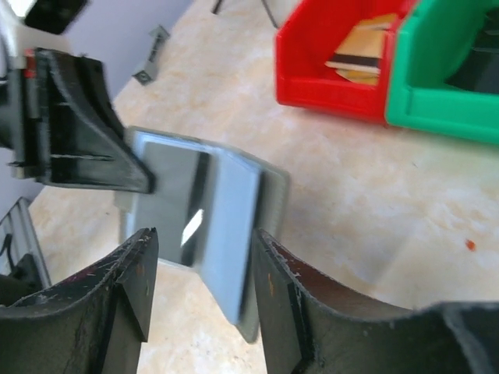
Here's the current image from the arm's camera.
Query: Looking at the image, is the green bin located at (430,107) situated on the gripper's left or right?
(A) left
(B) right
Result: (B) right
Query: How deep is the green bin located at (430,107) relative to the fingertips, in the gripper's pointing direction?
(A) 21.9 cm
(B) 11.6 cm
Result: (B) 11.6 cm
